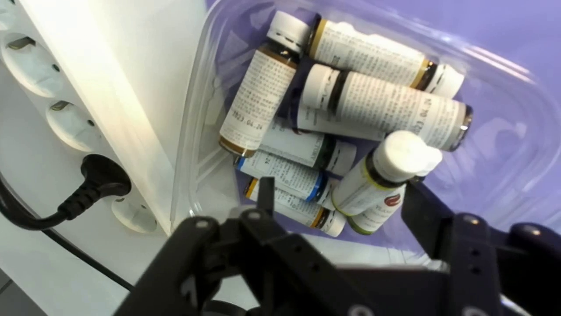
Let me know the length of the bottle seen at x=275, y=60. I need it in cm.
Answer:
7.7 centimetres
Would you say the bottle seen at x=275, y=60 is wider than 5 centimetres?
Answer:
no
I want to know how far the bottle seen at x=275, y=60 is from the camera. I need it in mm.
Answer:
161 millimetres
